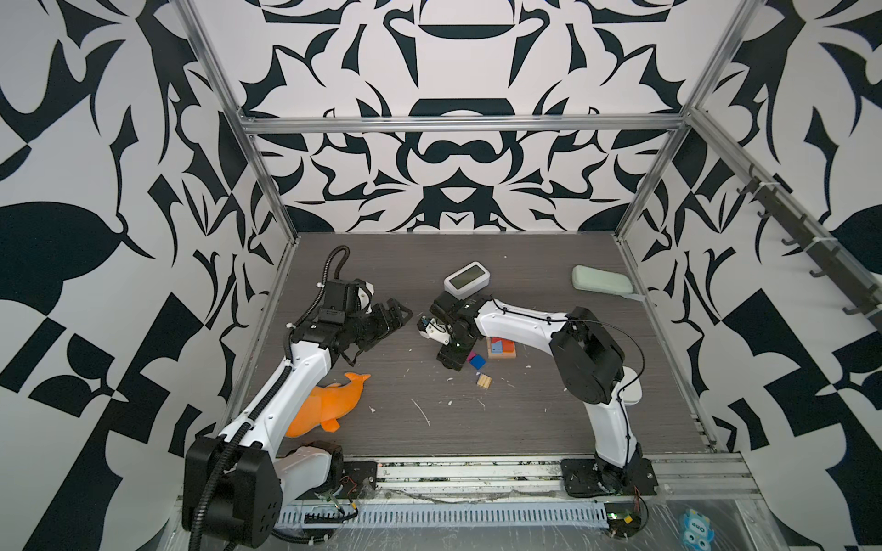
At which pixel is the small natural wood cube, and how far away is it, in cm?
(483, 381), 88.3 cm
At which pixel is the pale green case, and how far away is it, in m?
(592, 278), 1.083 m
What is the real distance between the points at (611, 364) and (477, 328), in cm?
24.4
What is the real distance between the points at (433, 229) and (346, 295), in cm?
67.4
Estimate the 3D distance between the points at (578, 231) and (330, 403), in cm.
100.1
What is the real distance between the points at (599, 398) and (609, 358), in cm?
6.6
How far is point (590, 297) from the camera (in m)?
1.07
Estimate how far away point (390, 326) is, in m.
0.72
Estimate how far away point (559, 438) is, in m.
0.81
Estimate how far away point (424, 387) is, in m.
0.89
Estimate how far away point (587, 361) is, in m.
0.53
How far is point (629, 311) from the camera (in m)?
1.05
